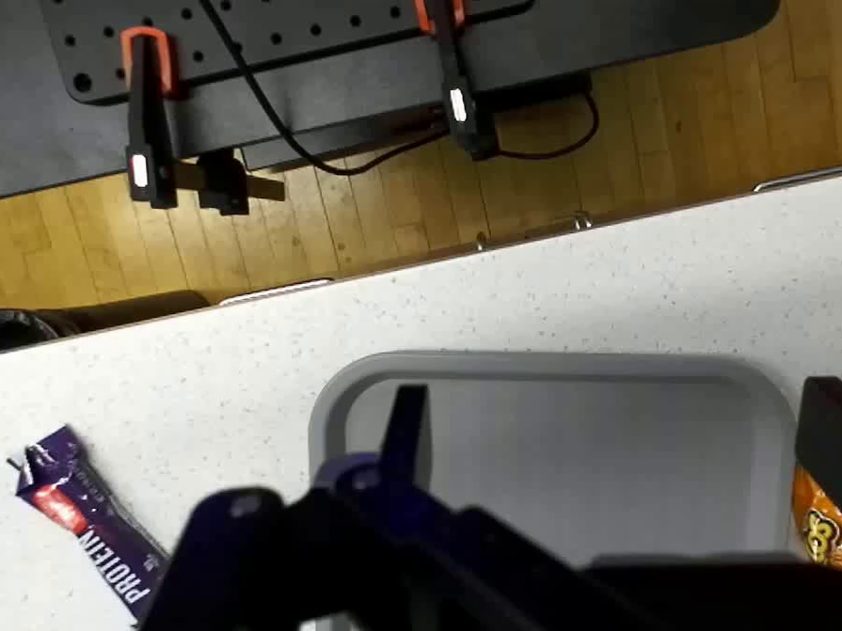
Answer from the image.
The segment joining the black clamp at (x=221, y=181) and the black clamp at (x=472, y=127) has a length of 0.219 m.
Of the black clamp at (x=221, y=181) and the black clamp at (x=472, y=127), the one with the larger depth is the black clamp at (x=221, y=181).
